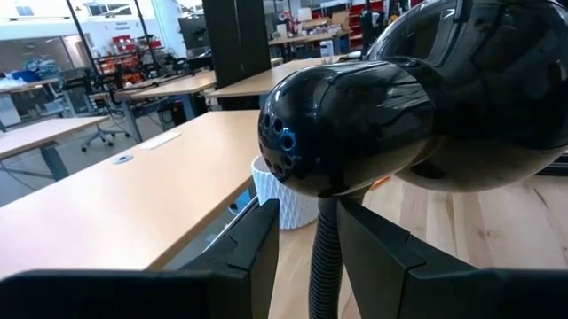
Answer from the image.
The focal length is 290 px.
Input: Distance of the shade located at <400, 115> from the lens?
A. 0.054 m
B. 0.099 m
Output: B
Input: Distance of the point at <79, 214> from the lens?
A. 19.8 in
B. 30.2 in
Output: B
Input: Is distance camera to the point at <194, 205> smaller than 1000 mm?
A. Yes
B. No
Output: A
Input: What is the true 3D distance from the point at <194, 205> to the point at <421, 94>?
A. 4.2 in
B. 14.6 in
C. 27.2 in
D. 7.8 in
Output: C
